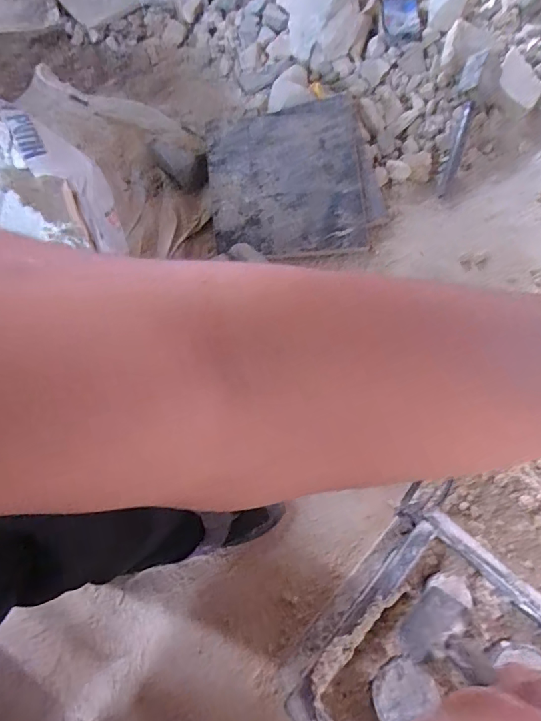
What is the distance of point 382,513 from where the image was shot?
57.3 cm

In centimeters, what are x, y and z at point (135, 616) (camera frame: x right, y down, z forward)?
(-16.6, 31.5, 53.7)

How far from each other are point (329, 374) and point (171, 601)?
0.525 metres

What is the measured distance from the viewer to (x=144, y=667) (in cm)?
51.9

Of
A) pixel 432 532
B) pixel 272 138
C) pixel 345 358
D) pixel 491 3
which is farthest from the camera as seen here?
pixel 491 3

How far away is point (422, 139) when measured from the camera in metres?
0.807

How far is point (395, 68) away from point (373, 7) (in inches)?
5.26

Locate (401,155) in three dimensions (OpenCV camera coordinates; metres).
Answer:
(0.238, -0.373, 0.802)

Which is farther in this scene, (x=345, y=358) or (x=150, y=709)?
(x=150, y=709)

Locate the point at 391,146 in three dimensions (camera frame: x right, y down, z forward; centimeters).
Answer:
(22.0, -39.0, 80.4)

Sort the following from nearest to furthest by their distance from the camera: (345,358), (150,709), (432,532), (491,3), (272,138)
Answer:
1. (345,358)
2. (432,532)
3. (150,709)
4. (272,138)
5. (491,3)

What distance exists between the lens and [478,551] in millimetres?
446

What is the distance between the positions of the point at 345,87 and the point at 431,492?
29.44 inches

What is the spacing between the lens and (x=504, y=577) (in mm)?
437

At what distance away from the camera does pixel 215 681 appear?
50.7 cm

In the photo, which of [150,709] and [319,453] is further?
[150,709]

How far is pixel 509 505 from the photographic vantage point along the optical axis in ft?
1.824

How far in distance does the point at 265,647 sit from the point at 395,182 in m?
0.745

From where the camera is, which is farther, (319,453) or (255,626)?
(255,626)

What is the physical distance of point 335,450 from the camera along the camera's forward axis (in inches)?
5.45

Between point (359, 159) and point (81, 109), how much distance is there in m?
0.564

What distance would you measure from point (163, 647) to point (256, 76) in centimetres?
98.9

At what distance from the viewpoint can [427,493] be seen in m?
0.526
